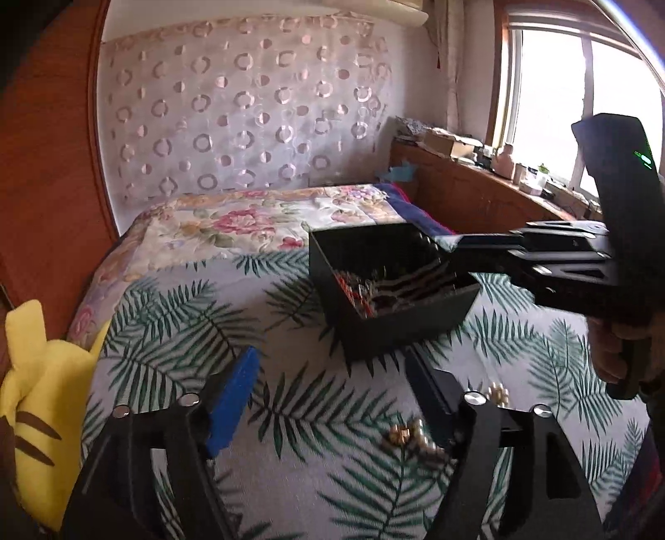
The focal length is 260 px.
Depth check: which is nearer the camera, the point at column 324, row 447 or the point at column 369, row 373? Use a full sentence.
Comparing how far the point at column 324, row 447 and the point at column 369, row 373 are from the camera, the nearer is the point at column 324, row 447.
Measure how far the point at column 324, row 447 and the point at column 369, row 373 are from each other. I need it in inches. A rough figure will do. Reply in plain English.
Straight-line distance, the point at column 324, row 447 to the point at column 369, row 373: 3 inches.
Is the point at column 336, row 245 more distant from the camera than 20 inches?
No.
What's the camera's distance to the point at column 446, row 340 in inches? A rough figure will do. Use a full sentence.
Seen from the camera, the point at column 446, row 340 lies at a depth of 9 inches.
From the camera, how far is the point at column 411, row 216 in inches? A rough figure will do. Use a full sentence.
Relative to the camera, the point at column 411, row 216 sits at a depth of 46 inches.
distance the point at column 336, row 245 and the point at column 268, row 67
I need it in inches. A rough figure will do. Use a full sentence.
The distance separating the point at column 336, row 245 and the point at column 268, row 67 is roughly 76 inches.
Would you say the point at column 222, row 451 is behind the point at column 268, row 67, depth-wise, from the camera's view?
No.
